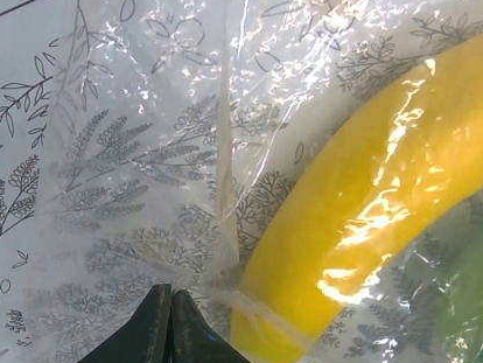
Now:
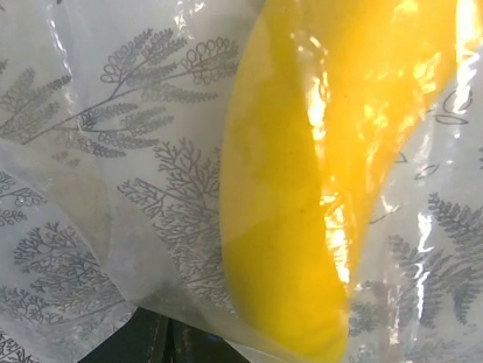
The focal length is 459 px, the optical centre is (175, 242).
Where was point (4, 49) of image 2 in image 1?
[107, 102]
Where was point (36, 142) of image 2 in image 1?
[119, 170]
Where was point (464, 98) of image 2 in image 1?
hidden
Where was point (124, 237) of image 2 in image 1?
[174, 250]
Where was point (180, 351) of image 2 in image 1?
on the gripper
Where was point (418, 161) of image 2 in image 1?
hidden
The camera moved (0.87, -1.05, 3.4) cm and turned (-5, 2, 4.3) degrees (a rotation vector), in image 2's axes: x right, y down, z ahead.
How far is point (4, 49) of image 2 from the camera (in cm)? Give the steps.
Match in image 1: (107, 102)
Lens distortion: small
Corrected for the turn = (107, 102) rotated by (5, -2, -4.3) degrees = (76, 62)
Parallax in x = 76 − 4 = 72 px
Pixels from centre = 76 − 175 = -99 px
Depth = (focal length × move right − pixels from centre × move ahead) / parallax = (459 × 0.87 − (-99) × 3.4) / 72 = (399.33 − (-336.6)) / 72 = 735.93 / 72 = 10.2 cm
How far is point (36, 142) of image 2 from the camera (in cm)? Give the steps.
Match in image 1: (119, 170)
Lens distortion: small
Corrected for the turn = (119, 170) rotated by (5, -2, -4.3) degrees = (95, 133)
Parallax in x = 95 − 36 = 59 px
Pixels from centre = 95 − 175 = -80 px
Depth = (focal length × move right − pixels from centre × move ahead) / parallax = (459 × 0.87 − (-80) × 3.4) / 59 = (399.33 − (-272)) / 59 = 671.33 / 59 = 11.4 cm
